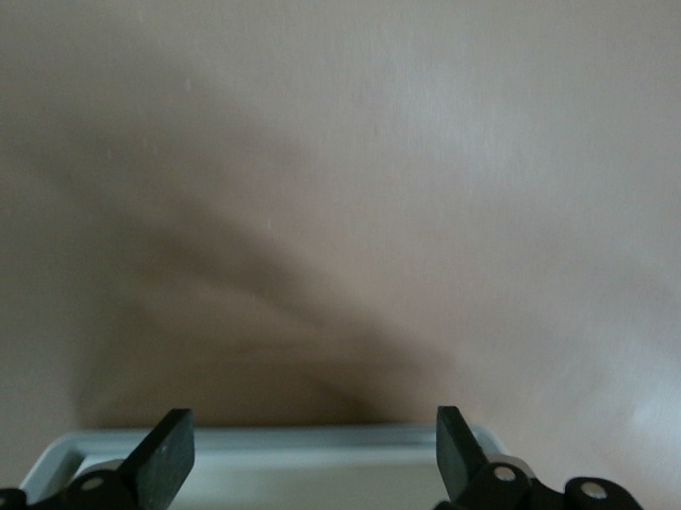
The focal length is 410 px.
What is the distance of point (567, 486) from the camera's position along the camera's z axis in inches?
3.90

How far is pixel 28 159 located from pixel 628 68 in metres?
0.312

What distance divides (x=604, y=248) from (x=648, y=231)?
2.9 cm

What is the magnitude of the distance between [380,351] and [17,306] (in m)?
0.210

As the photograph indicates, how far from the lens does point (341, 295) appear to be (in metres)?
0.248

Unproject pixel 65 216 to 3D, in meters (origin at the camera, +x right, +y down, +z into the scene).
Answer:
(-0.144, -0.023, 0.212)

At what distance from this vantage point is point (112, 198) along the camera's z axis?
21.1 centimetres

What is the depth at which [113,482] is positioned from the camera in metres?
0.103

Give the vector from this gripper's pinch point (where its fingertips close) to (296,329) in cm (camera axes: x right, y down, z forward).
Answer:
(-1.9, -1.9, 8.8)

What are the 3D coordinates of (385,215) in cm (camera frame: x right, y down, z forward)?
(2.4, -2.5, 23.3)

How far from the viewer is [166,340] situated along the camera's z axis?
0.244 metres

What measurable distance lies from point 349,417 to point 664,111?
265 mm

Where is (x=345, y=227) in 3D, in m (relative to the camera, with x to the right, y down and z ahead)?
(0.001, -0.018, 0.232)

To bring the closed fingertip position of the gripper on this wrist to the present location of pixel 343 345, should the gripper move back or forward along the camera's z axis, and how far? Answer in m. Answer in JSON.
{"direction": "forward", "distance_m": 0.096}

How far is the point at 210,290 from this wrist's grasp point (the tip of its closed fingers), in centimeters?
10.8

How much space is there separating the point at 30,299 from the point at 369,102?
0.213 metres

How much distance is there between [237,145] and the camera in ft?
0.687

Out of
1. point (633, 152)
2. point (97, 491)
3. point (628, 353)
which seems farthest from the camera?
point (628, 353)

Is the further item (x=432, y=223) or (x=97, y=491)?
(x=432, y=223)

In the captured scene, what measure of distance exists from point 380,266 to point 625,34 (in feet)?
0.578

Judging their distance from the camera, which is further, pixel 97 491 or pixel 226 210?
pixel 226 210

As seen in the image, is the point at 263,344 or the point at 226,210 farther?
the point at 263,344

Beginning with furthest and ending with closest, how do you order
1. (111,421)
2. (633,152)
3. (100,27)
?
(111,421)
(633,152)
(100,27)

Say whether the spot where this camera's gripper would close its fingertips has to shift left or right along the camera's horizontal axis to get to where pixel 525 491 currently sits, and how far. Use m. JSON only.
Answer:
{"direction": "right", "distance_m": 0.053}

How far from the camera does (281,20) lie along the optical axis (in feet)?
0.629

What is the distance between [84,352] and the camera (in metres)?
0.241

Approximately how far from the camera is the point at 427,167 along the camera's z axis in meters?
0.225
